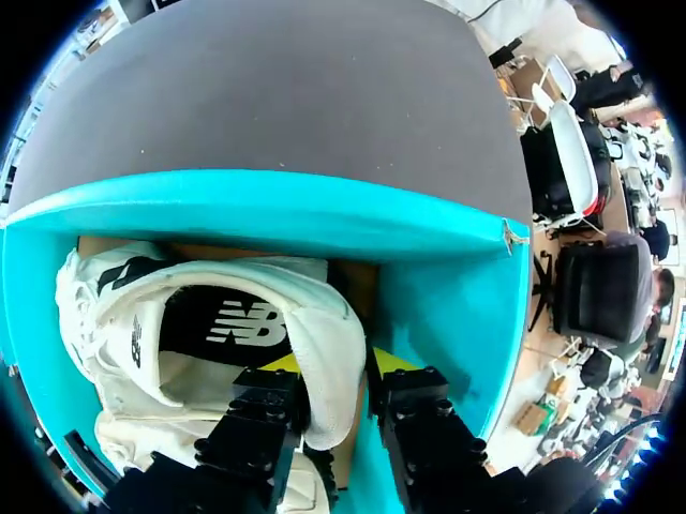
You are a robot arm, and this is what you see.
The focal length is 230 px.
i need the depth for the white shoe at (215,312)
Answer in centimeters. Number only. 12.4
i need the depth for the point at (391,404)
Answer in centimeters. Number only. 6.7
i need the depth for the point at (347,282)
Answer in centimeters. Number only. 18.1
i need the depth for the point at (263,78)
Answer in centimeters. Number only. 17.5
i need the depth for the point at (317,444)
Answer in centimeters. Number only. 7.4
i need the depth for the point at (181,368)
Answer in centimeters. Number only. 11.0
